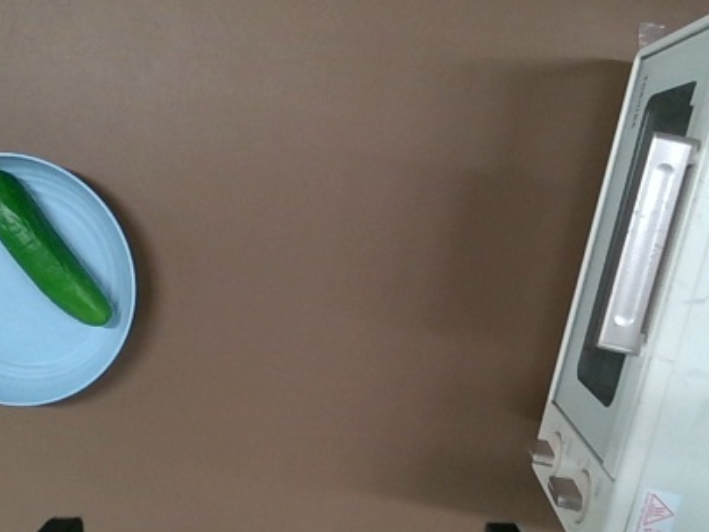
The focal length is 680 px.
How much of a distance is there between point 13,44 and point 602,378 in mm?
557

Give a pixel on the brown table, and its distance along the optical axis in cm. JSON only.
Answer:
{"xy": [332, 79], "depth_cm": 58.8}

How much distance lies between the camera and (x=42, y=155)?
59.9cm

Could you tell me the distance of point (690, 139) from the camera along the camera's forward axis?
40.3 centimetres

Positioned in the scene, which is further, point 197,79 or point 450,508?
point 450,508

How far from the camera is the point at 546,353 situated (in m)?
0.61

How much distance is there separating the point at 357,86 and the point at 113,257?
0.26 m

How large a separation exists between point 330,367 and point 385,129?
219 millimetres

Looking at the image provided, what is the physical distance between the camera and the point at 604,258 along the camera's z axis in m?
0.55

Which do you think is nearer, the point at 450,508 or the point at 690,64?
the point at 690,64

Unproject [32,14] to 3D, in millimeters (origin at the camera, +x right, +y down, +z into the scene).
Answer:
(-279, -218, 584)

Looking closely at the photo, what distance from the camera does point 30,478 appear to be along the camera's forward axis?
63.9 cm

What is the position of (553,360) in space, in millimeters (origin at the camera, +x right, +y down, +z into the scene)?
(180, 86, 614)

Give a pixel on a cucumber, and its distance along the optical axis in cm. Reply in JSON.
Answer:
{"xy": [42, 246], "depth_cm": 56.9}

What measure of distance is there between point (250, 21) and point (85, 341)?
12.63 inches

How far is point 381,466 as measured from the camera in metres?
0.63

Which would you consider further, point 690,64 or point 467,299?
point 467,299

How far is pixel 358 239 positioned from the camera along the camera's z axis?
0.60 meters

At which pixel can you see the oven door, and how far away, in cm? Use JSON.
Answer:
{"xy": [627, 246], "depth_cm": 41.0}

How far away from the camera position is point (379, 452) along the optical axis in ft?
2.06
